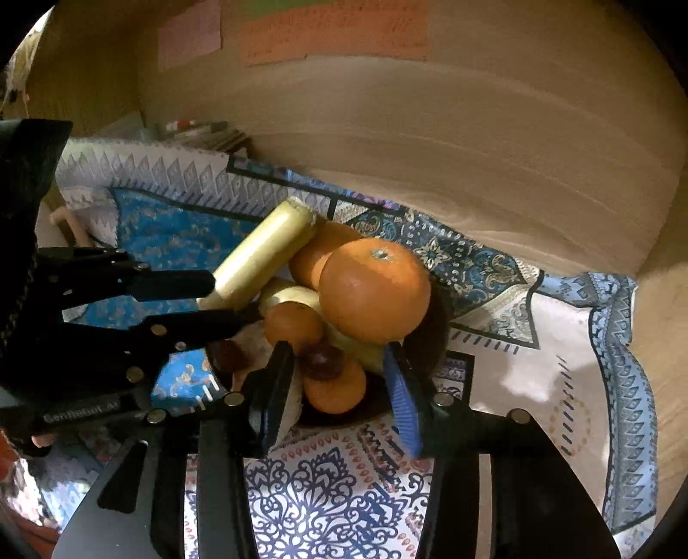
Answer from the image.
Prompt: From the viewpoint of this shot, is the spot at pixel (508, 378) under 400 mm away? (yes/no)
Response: Yes

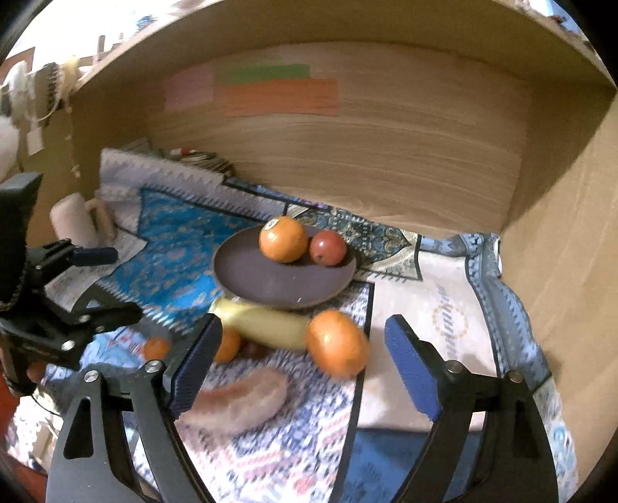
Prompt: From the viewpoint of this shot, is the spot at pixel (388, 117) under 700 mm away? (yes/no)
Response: Yes

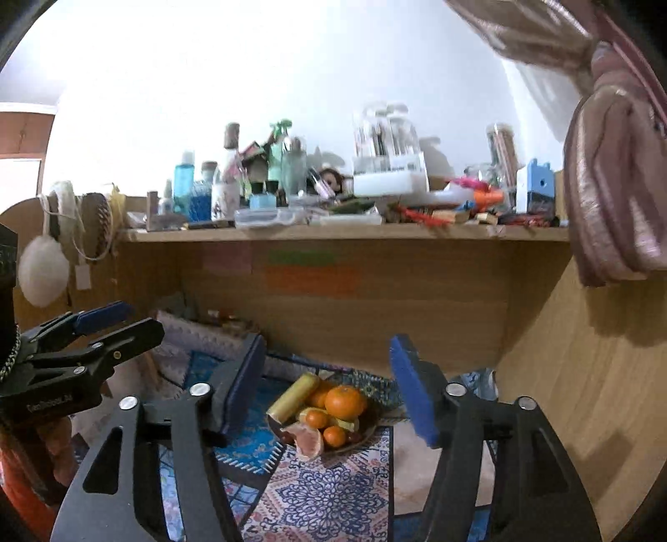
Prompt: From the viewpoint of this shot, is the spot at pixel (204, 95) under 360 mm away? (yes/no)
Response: No

